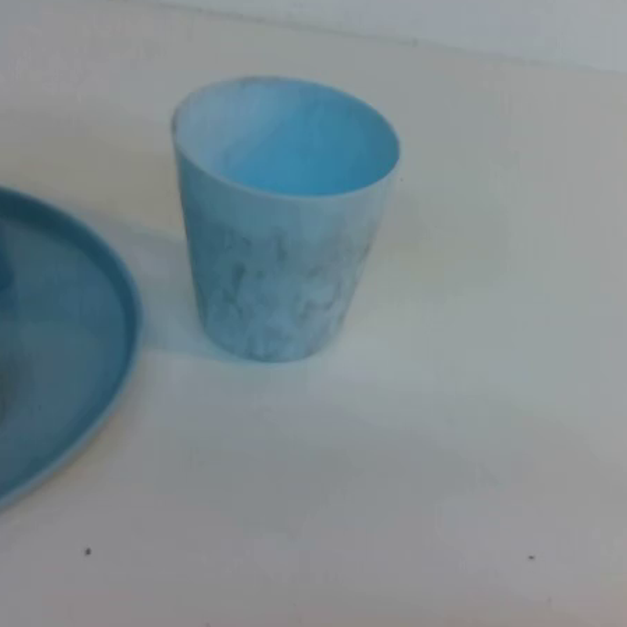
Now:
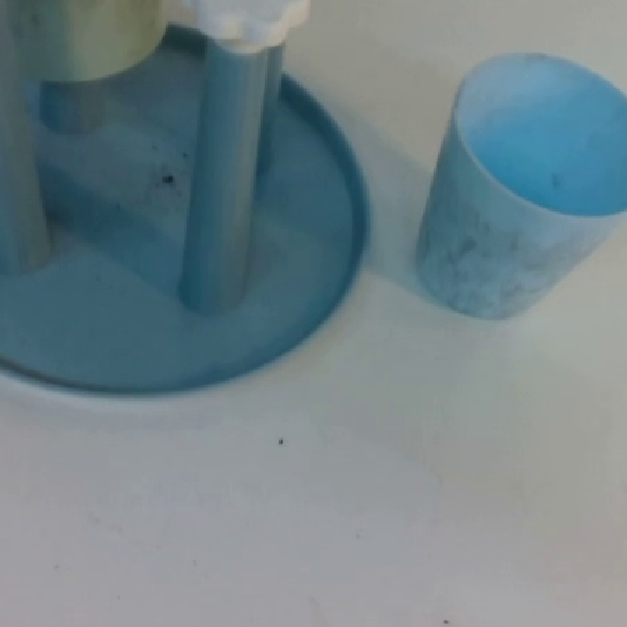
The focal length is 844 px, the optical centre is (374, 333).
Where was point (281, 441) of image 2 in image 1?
[87, 552]
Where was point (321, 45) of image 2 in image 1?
[47, 160]
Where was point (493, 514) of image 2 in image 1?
[359, 549]
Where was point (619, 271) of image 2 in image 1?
[415, 284]
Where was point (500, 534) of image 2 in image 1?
[373, 566]
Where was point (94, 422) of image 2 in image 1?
out of view
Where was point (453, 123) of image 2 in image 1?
[177, 149]
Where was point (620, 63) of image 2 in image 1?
hidden
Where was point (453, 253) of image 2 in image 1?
[228, 290]
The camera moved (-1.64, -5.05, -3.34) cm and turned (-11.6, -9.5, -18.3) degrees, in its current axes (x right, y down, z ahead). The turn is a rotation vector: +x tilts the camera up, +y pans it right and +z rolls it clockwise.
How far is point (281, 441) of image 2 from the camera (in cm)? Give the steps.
Same point in image 1: (87, 552)
Lens distortion: small
Corrected for the turn = (87, 552) rotated by (11.6, 9.5, 18.3) degrees = (215, 301)
Parallax in y = 301 − 441 = -140 px
Pixels from centre = 301 − 333 = -32 px
Depth = (focal length × move down − pixels from centre × move ahead) ÷ parallax = (844 × (-5.05) − (-32) × (-3.34)) ÷ (-140) = (-4262.2 − 106.88) ÷ (-140) = -4369.08 ÷ (-140) = 31.2 cm
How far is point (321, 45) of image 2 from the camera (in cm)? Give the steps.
Same point in image 1: (47, 160)
Lens distortion: small
Corrected for the turn = (47, 160) rotated by (11.6, 9.5, 18.3) degrees = (279, -91)
Parallax in y = -91 − 45 = -136 px
Pixels from centre = -91 − 333 = -424 px
Depth = (focal length × move down − pixels from centre × move ahead) ÷ parallax = (844 × (-5.05) − (-424) × (-3.34)) ÷ (-136) = (-4262.2 − 1416.16) ÷ (-136) = -5678.36 ÷ (-136) = 41.8 cm
